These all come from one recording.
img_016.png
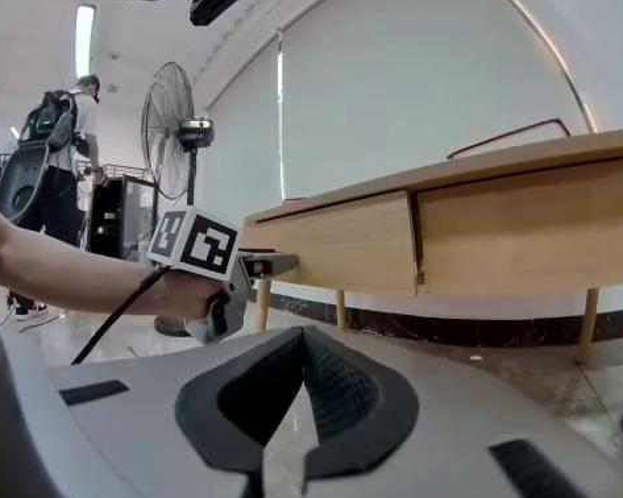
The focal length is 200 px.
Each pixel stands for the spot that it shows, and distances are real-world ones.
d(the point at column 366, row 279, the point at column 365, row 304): 595 mm.
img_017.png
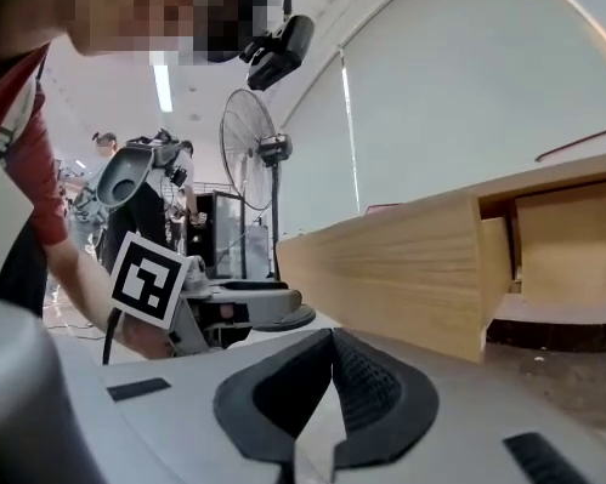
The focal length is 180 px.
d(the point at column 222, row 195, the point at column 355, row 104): 1599 mm.
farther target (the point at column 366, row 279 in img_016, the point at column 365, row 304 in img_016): The point at column 365, row 304 in img_016.
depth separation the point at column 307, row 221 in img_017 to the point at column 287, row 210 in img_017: 553 mm.
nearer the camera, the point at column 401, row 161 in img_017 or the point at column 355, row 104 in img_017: The point at column 401, row 161 in img_017.
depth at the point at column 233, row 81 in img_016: 1928 mm.
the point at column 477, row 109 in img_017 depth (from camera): 527 mm.
